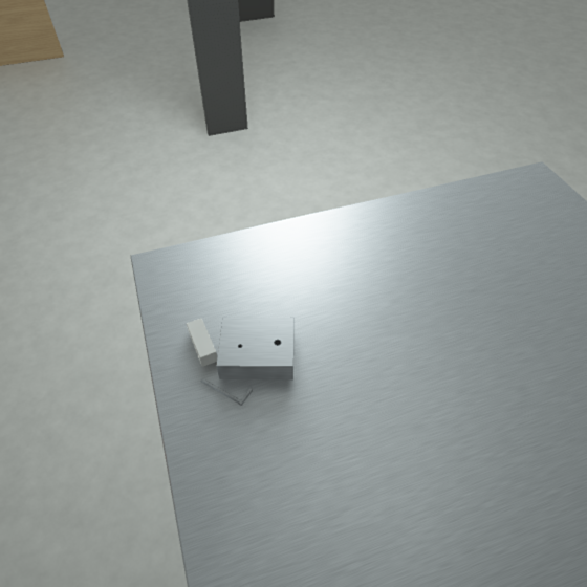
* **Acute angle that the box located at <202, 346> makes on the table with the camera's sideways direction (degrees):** 65
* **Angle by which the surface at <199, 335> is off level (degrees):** 0
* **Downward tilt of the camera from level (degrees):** 50
